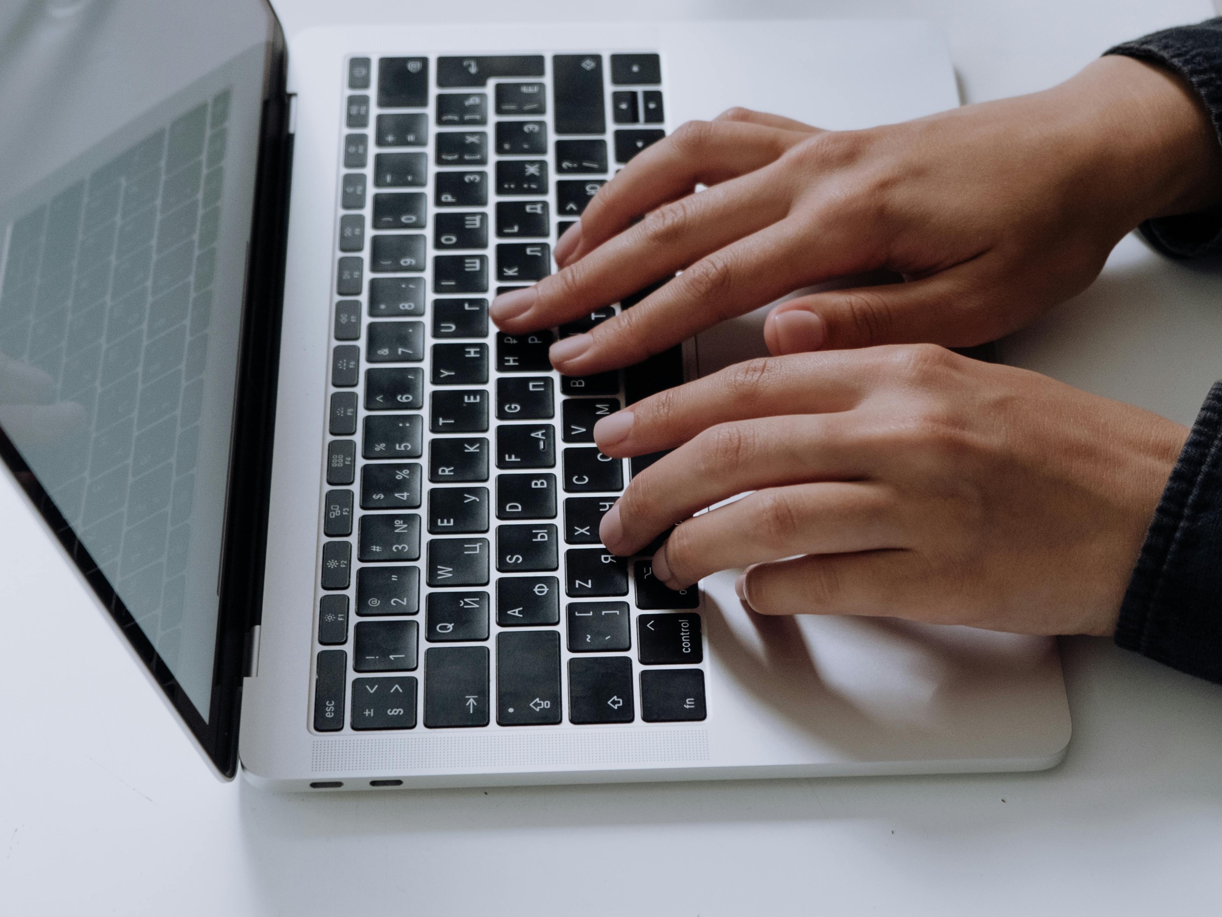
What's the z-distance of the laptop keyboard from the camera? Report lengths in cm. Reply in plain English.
That's 58.4 centimetres.
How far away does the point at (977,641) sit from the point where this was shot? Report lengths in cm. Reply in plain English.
Roughly 54.8 centimetres from the viewpoint.
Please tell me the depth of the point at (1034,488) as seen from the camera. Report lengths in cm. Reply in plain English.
Estimated at 55.1 centimetres.
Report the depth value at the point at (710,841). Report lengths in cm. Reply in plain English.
I'd say 52.2 centimetres.
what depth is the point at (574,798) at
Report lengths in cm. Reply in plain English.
It's roughly 52.9 centimetres from the lens.
